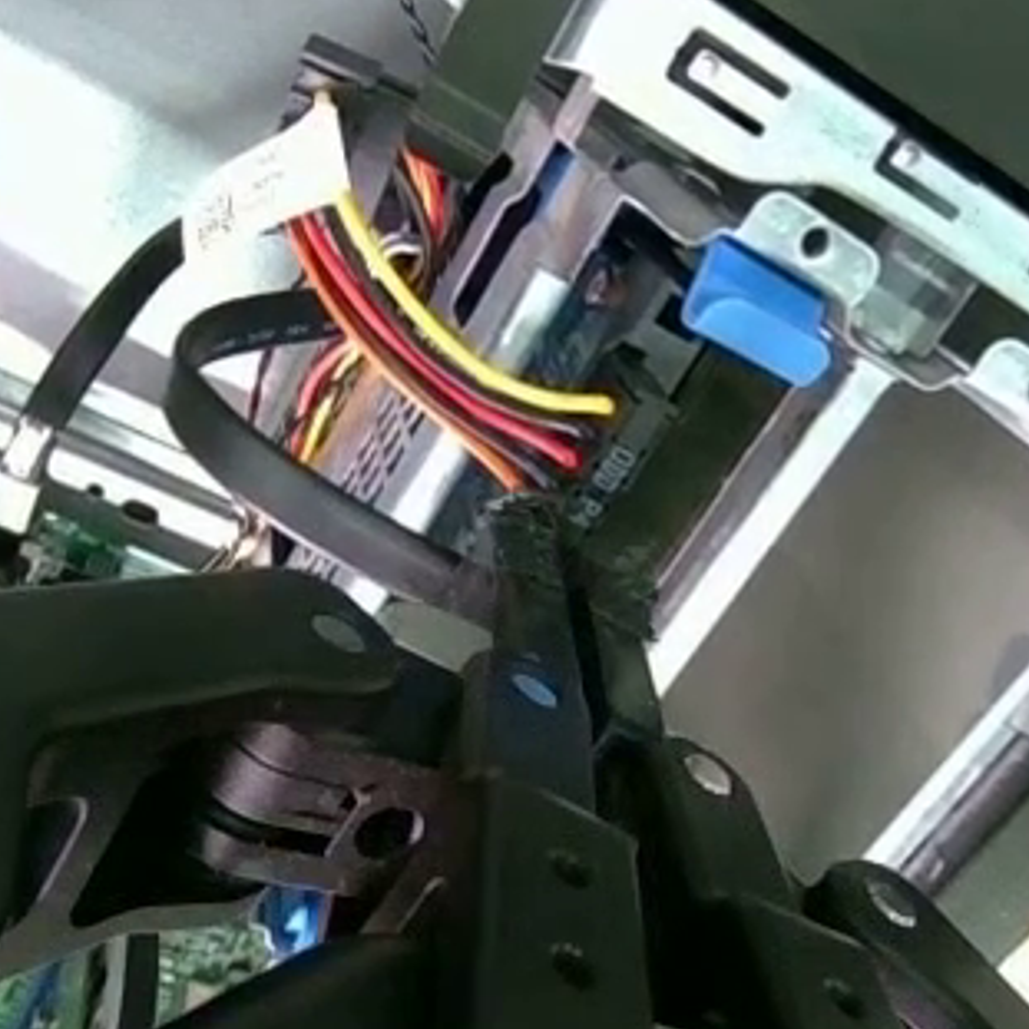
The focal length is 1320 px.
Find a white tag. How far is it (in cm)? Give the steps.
Pixel: (286, 177)
Edges: (187, 242), (342, 141)
Size in pixels = sqrt((342 - 187)**2 + (242 - 141)**2) = 185 px
Actual size ~ 2.4 cm
Depth = focal length * actual size / size in pixels = 1320 * 2.4 / 185 = 17.1 cm
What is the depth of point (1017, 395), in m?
0.158
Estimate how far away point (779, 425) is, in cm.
16.2
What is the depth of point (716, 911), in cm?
10.2
